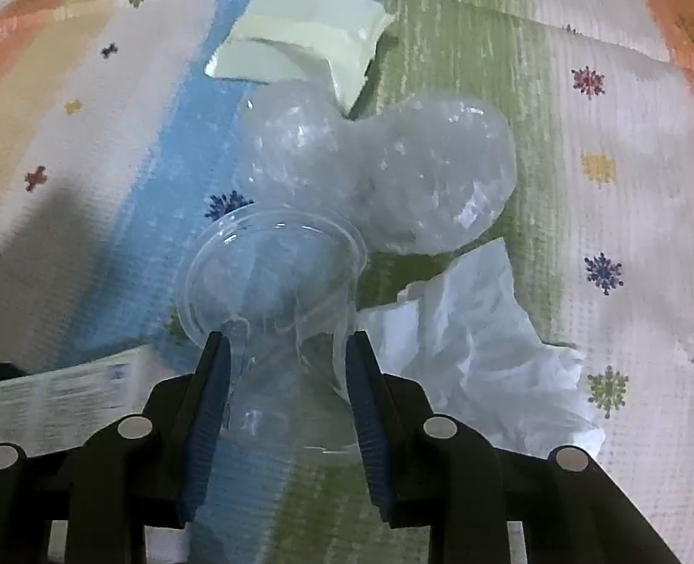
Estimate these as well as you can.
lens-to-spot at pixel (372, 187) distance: 0.153 metres.
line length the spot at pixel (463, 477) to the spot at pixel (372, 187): 0.107 metres.
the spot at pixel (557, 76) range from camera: 0.231 metres.
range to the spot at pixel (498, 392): 0.156 metres.
